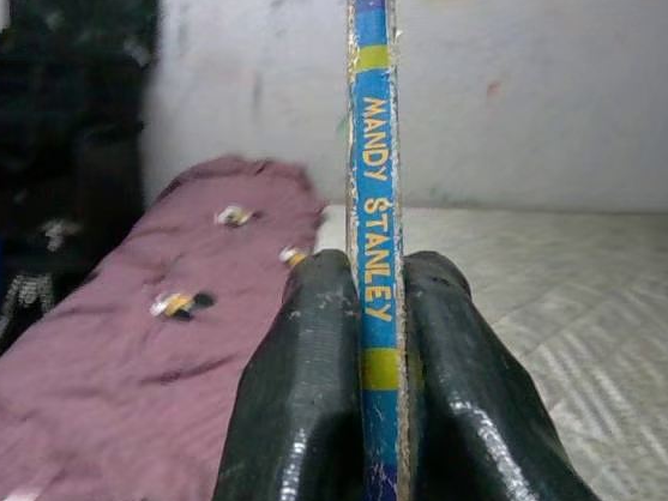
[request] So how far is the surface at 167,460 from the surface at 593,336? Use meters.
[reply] 0.740 m
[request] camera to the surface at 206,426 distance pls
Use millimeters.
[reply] 636 mm
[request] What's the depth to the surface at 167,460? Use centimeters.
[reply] 56.6 cm
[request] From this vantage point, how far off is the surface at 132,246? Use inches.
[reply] 45.6 in
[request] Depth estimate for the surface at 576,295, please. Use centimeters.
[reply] 102.6 cm
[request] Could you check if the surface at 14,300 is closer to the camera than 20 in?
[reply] No
